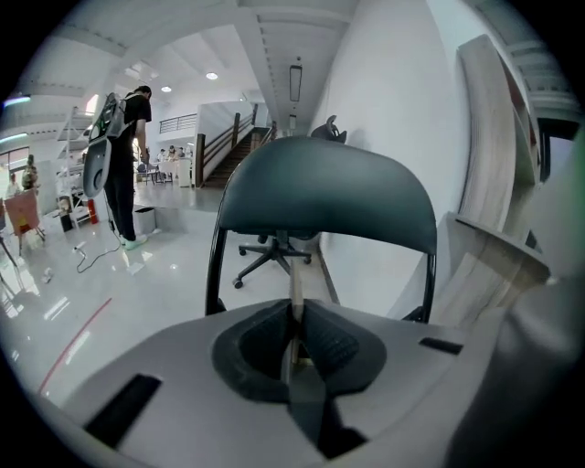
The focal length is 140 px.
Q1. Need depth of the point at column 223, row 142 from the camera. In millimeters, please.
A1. 3334 mm.

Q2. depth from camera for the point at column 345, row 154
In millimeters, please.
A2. 222 mm.

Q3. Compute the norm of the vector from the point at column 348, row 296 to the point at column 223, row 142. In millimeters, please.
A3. 4663 mm.

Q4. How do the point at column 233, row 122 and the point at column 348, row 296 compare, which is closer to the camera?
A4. The point at column 348, row 296.

